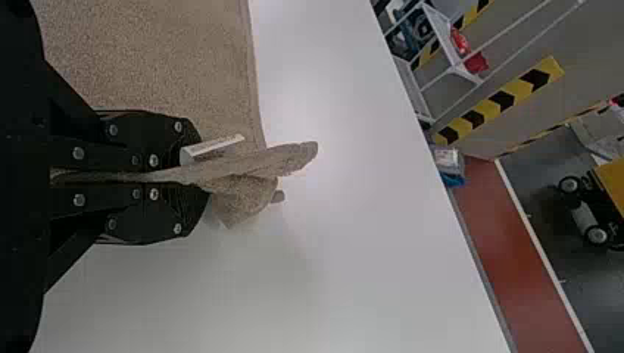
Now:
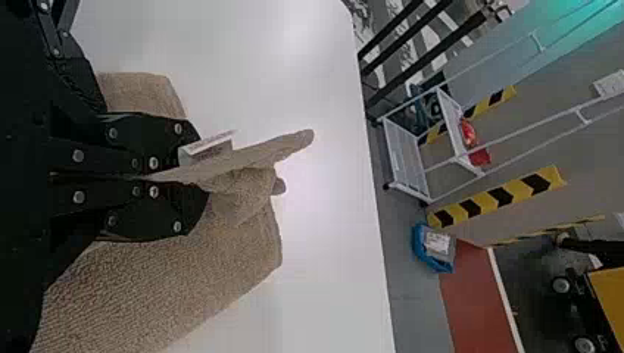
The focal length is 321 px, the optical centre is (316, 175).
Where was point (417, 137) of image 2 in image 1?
[409, 62]
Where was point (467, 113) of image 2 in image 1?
[456, 25]
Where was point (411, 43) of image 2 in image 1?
out of view
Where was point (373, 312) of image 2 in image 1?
[411, 140]
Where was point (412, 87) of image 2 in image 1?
[396, 13]
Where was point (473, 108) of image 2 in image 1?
[461, 18]
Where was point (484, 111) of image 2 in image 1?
[474, 18]
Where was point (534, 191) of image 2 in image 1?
[535, 87]
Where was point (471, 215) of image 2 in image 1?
[475, 126]
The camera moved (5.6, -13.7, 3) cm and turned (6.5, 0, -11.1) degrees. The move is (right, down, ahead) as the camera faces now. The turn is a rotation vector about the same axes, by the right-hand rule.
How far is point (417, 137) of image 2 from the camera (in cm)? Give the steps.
Same point in image 1: (409, 62)
Lens distortion: small
Without the rotation = (409, 62) rotated by (-6.5, 0, 11.1) degrees = (422, 120)
Parallax in y = 120 - 137 = -17 px
Pixels from centre = 120 - 175 = -55 px
Depth = (focal length * move down - pixels from centre * move ahead) / parallax = (321 * (-13.7) - (-55) * 3) / (-17) = (-4397.7 - (-165)) / (-17) = -4232.7 / (-17) = 249.0 cm
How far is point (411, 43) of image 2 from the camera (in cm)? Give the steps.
Same point in image 1: out of view, so can't triangulate
Depth by eye ~ 362.2 cm
